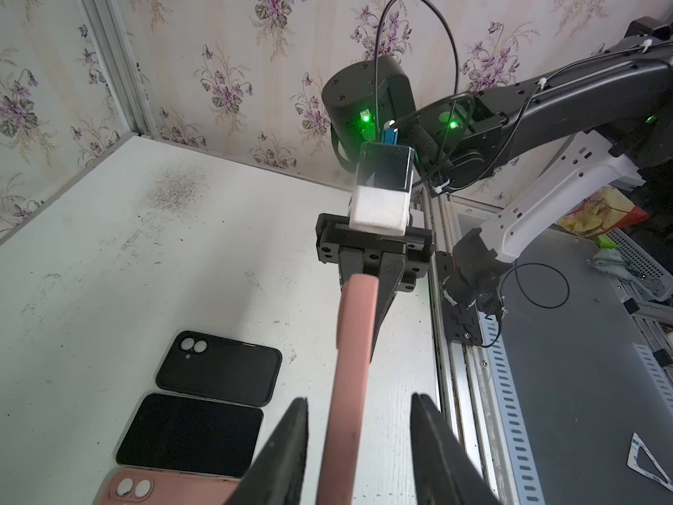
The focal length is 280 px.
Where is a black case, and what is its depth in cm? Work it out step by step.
Pixel: (218, 367)
Endpoints: (164, 357), (276, 380)
Apparent size = √((276 - 164)² + (380 - 357)²) = 114 px
Physical size ≈ 15.4 cm
Distance = focal length × physical size / apparent size = 280 × 15.4 / 114 = 37.8 cm
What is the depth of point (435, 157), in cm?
26.8
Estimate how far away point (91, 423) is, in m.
0.334
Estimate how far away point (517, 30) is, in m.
0.540
